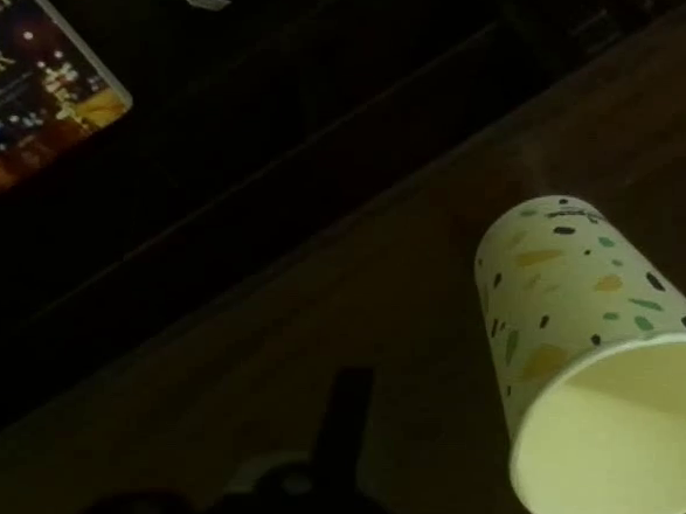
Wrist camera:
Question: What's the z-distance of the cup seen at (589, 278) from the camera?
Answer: Around 0.272m

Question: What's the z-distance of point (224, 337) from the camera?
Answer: Around 0.355m

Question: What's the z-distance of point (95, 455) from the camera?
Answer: Around 0.381m

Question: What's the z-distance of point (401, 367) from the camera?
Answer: Around 0.375m

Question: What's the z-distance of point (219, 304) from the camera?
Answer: Around 0.350m

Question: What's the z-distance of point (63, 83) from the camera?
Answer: Around 0.522m

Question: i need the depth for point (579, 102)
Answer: Around 0.316m

